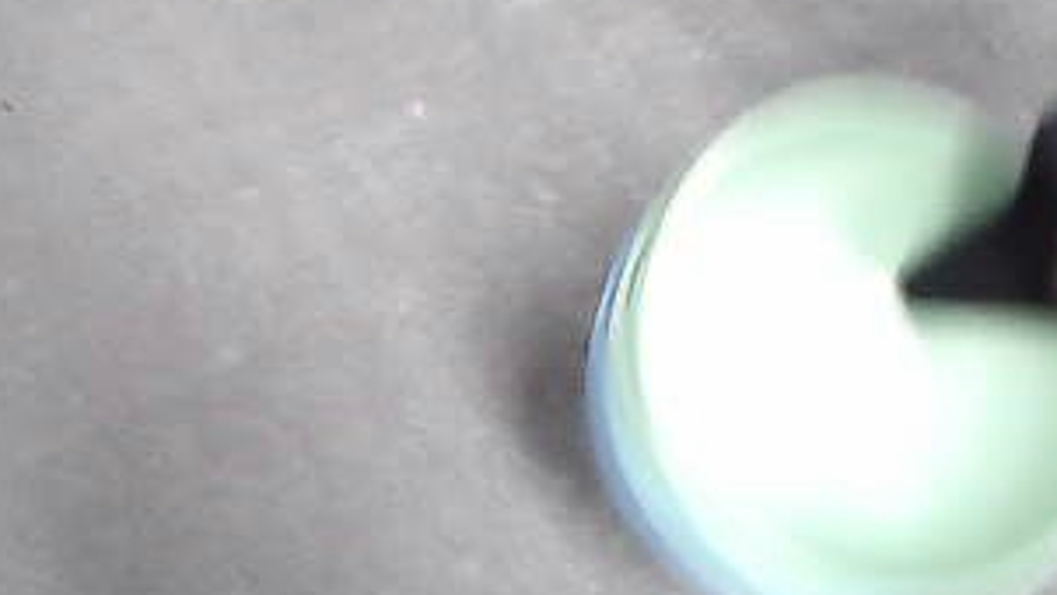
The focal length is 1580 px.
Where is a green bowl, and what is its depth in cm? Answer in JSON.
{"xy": [855, 460], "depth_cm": 44.3}
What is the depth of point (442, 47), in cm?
63.5
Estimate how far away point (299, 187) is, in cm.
60.1
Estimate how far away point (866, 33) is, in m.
0.65
